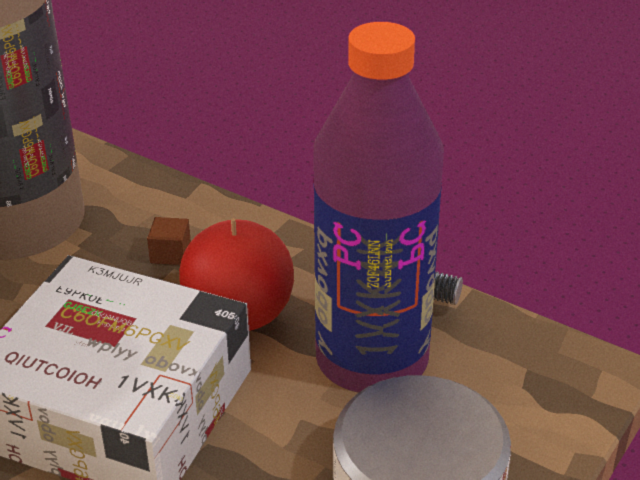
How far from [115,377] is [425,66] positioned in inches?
89.34

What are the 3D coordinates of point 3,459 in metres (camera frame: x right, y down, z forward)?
(-0.161, 0.111, 0.599)

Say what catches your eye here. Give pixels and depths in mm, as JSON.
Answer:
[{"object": "bottle", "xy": [376, 217], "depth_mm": 559}]

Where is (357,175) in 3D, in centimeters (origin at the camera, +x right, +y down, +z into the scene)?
(1.7, -3.0, 54.9)

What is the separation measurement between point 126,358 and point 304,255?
0.173m

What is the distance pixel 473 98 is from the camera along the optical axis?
2655 mm

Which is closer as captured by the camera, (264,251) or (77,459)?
(77,459)

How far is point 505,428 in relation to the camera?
1.870ft

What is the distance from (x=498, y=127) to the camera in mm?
2561

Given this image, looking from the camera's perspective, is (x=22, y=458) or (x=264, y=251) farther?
(x=264, y=251)

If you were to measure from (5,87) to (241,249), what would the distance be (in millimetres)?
160

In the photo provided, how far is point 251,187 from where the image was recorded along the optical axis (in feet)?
7.850

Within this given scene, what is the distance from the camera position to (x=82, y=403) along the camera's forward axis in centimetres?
56.1

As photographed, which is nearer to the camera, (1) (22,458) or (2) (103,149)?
(1) (22,458)

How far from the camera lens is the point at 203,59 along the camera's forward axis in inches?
110.17

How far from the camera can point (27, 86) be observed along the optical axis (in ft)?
2.177

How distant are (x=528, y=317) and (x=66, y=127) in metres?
0.296

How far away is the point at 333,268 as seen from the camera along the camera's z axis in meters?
0.590
